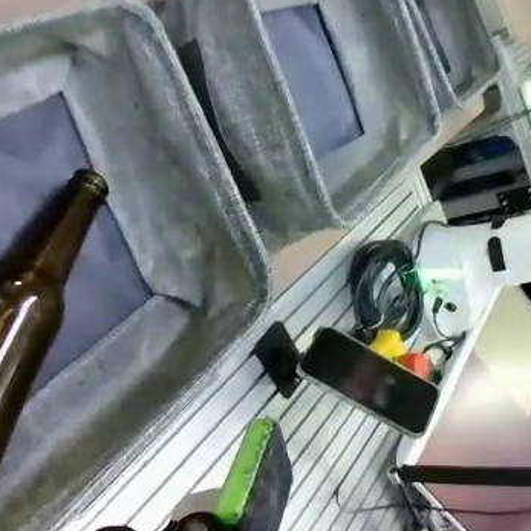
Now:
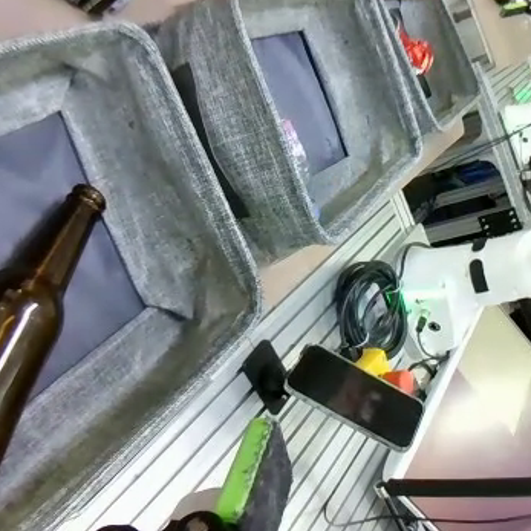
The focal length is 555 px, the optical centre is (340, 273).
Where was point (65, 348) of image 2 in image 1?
[67, 340]
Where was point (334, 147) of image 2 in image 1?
[350, 125]
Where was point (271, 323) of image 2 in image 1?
[284, 305]
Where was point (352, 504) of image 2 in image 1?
[364, 489]
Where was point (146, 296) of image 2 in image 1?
[152, 283]
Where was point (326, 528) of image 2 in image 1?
[338, 514]
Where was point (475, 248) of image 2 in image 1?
[493, 226]
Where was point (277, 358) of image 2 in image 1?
[290, 340]
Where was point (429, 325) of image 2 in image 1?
[445, 305]
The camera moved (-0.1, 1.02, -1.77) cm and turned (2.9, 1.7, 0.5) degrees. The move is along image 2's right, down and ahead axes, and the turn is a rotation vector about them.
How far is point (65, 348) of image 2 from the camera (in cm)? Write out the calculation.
Match in image 1: (67, 340)
Lens distortion: too large to triangulate
Depth by eye ≈ 33.0 cm
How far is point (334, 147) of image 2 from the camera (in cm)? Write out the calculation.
Match in image 1: (350, 125)
Lens distortion: small
With the camera's turn undone = (350, 125) rotated by (-2.9, -1.7, -0.5) degrees = (332, 155)
Shift in y = 155 - 147 = 8 px, too small to triangulate
Depth by eye ≈ 62.4 cm
